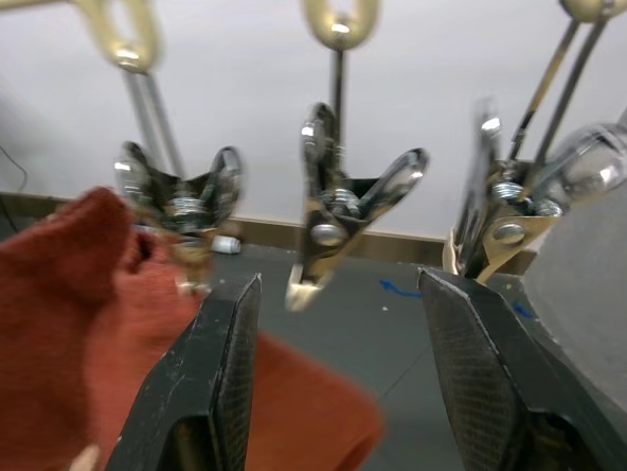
Input: How much farther than the surface at column 504, row 383 is the surface at column 444, row 275 from the camera? Roughly is fine.
Output: 3 cm behind.
Input: does the camera sit more than 2.7 cm from the surface at column 504, row 393
Output: Yep
Input: Let me know the depth of the surface at column 448, row 297. Roughly is fine.
Output: Maybe 9 cm.
